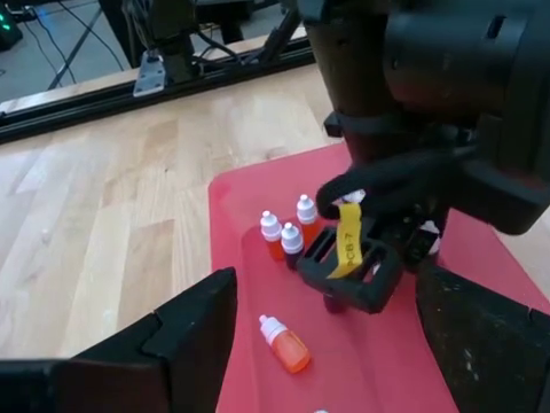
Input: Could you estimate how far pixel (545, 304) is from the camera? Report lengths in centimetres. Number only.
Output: 27
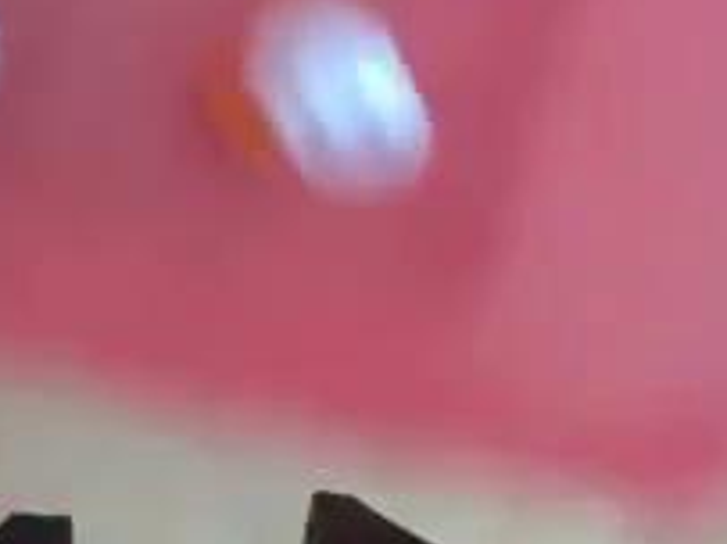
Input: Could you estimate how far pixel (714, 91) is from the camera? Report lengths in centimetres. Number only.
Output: 22
